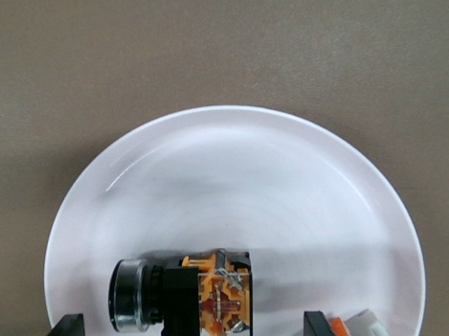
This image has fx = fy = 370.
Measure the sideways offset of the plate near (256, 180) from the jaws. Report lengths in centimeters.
3.0 to the right
